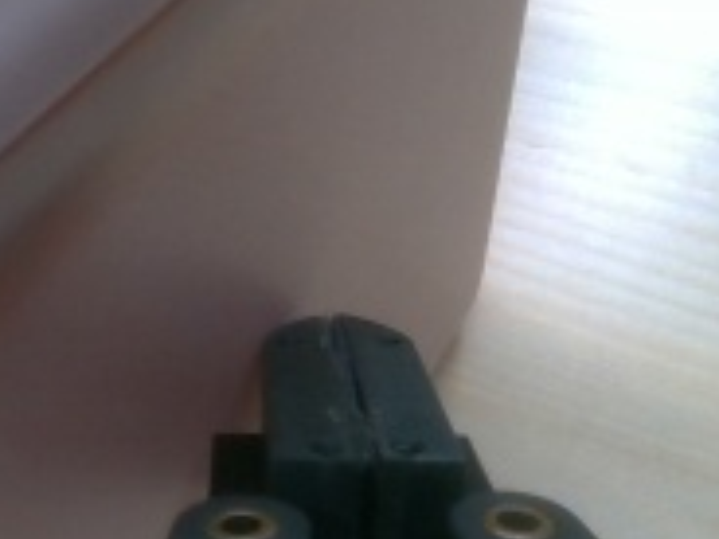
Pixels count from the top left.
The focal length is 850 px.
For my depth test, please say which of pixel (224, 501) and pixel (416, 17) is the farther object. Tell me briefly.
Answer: Pixel (416, 17) is further.
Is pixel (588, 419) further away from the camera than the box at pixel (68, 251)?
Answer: Yes
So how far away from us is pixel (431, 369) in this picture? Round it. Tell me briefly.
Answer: The camera is 0.19m from pixel (431, 369).
